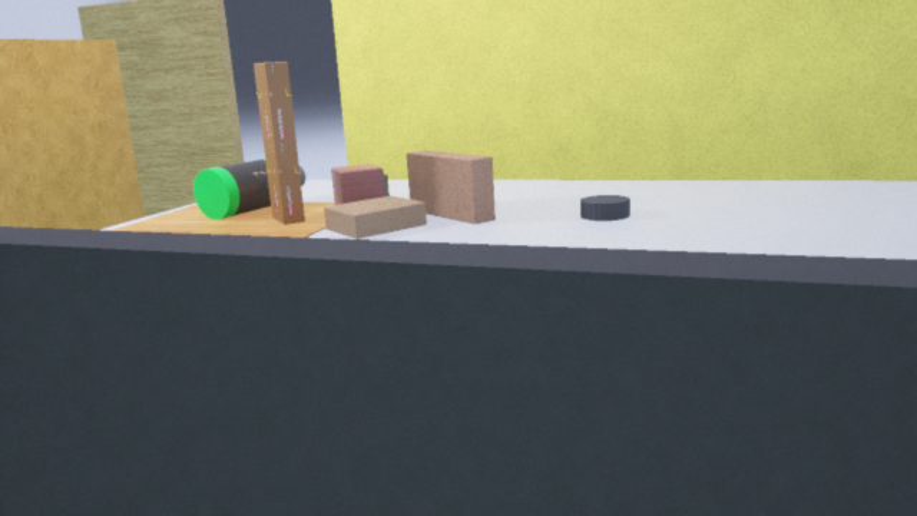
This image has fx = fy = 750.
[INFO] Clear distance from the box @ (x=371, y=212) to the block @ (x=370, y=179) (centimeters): 3.1
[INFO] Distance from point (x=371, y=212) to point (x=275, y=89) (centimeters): 17.2
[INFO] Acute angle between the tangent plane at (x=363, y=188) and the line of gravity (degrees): 0
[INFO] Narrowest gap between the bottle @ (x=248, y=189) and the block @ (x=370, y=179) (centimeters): 7.3
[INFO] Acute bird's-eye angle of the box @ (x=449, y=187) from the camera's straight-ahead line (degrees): 36
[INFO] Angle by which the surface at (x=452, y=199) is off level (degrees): 90
